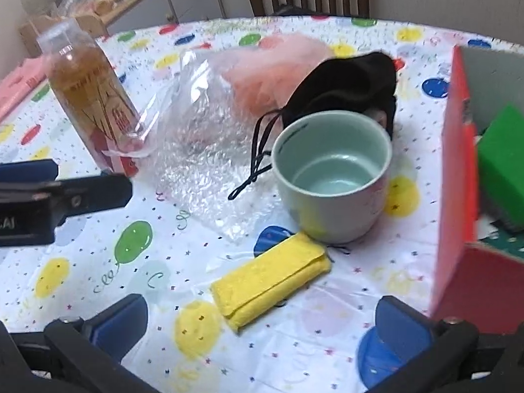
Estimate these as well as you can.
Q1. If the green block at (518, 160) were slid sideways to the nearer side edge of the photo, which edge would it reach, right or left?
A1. right

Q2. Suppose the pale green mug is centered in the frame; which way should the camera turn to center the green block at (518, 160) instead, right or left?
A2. right

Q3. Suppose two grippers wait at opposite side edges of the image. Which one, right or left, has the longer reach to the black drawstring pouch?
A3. left

